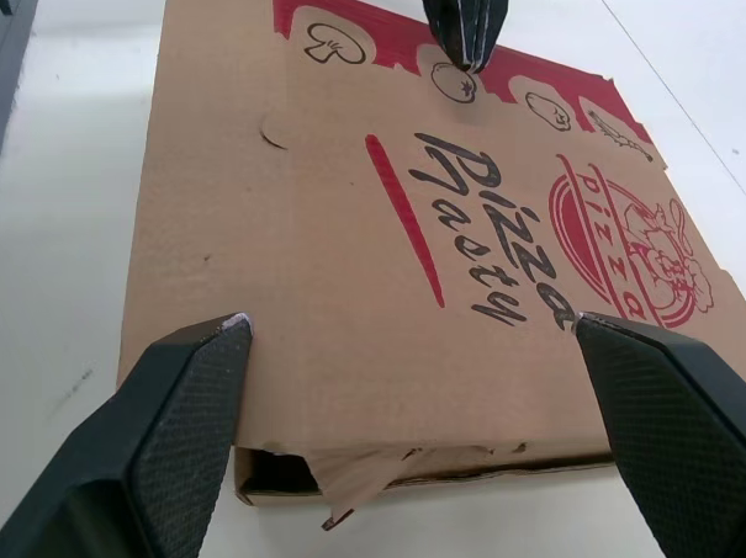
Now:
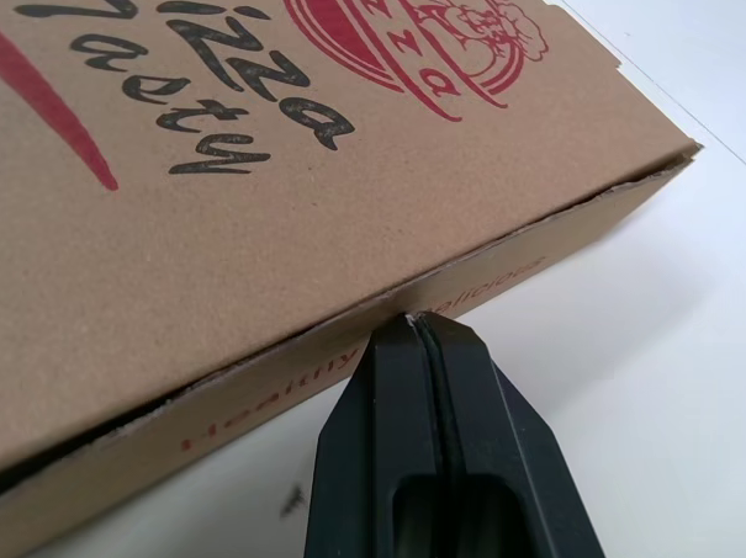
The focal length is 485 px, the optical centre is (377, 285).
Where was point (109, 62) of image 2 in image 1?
moved
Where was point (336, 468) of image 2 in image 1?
on the gripper
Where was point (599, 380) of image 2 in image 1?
out of view
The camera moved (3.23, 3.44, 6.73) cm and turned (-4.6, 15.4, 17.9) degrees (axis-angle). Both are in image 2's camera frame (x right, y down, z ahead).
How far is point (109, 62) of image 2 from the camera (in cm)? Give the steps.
Same point in image 1: it moved, so can't triangulate
Depth ~ 8.2 cm
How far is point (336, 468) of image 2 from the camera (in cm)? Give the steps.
Same point in image 1: it moves with the camera, so can't triangulate
Depth ~ 5.8 cm
